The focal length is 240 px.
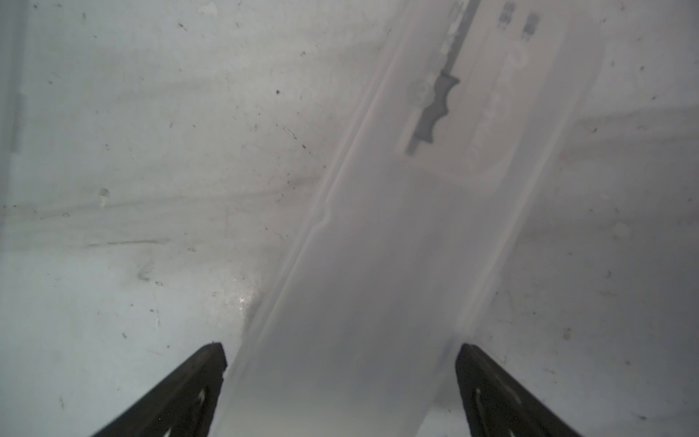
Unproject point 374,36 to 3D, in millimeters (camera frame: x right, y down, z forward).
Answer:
(14, -73, 105)

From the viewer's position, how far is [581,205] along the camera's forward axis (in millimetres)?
104

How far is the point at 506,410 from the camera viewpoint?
70 millimetres

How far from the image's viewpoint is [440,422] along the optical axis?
10.8cm

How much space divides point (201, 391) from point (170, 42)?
133 millimetres

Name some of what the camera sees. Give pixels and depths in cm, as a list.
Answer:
- table (113, 151): 11.0 cm

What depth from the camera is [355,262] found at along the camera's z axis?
0.107 metres

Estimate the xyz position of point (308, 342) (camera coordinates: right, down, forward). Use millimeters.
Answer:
(-15, 51, 108)

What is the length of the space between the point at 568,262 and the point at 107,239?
204mm

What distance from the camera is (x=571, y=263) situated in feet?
0.344

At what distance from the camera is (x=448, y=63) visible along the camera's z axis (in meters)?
0.104

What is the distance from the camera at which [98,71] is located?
0.360ft

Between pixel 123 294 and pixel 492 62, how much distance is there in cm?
18.9

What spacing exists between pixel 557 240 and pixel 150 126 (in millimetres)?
184

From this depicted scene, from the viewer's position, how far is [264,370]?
0.358 feet
